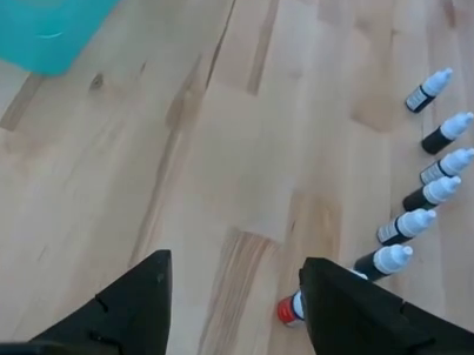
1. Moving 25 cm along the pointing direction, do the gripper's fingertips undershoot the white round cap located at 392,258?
No.
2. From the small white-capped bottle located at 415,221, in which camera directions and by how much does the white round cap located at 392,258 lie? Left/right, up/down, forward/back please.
2.6 cm to the left / 2.3 cm down / 2.0 cm back.
